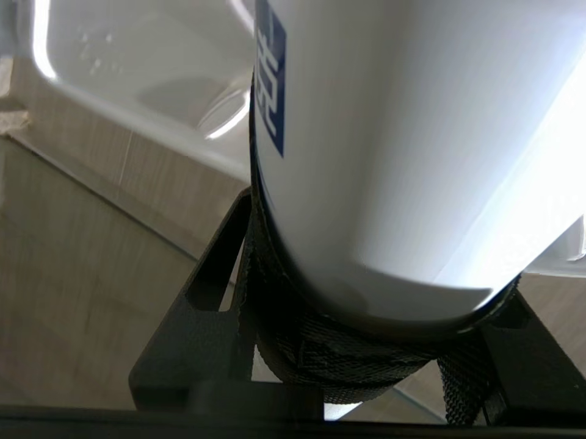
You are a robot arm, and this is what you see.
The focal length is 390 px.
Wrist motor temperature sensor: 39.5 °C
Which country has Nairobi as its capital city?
Nairobi is the capital of Kenya.
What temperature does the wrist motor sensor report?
The wrist motor sensor reports 39.5 °C.
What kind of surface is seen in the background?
A brownish-grey surface with a faint wood-like grain.
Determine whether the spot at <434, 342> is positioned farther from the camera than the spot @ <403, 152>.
yes
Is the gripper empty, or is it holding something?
It is holding something.
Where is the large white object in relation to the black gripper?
The white object is between the gripper's black fingers.
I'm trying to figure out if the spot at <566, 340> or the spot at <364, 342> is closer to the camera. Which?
the spot at <364, 342>
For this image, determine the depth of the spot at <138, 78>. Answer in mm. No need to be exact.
257 millimeters
